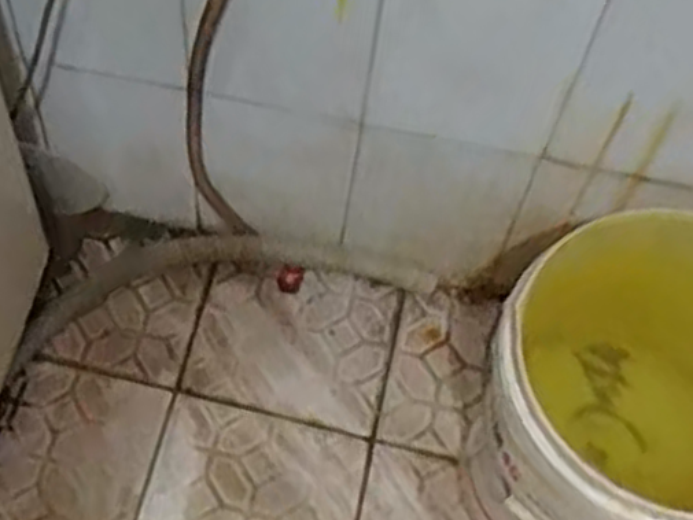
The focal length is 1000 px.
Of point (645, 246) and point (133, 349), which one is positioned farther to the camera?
point (133, 349)

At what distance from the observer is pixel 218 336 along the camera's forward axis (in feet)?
4.223

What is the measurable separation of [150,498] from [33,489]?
0.141 metres

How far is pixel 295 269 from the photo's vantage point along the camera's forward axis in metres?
1.323

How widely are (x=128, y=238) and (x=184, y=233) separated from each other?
0.076 m

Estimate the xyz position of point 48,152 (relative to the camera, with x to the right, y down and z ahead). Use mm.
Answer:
(-375, -135, 1221)

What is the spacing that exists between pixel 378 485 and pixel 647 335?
0.352 metres

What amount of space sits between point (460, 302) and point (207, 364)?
0.337m

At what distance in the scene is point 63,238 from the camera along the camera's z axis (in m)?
1.318

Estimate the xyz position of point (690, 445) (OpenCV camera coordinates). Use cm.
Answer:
(37.8, 20.6, 114.6)

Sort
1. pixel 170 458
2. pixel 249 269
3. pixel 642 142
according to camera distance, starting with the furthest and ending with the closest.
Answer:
pixel 249 269, pixel 170 458, pixel 642 142

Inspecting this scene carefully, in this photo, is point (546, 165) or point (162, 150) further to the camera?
point (162, 150)

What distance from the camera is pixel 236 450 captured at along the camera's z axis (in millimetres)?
1204

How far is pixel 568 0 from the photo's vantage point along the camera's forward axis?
36.17 inches

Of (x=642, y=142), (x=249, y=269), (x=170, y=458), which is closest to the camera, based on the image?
(x=642, y=142)

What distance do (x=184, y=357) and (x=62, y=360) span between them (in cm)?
15.6

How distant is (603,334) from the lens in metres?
1.139

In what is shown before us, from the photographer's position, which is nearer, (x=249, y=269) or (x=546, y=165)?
(x=546, y=165)

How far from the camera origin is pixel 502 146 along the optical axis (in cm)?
111.6

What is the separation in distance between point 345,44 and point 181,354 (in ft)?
1.540

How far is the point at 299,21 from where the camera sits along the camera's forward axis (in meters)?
1.008

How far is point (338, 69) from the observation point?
1.059 meters

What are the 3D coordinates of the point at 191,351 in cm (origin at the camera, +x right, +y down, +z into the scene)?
(-20.2, 11.9, 127.1)
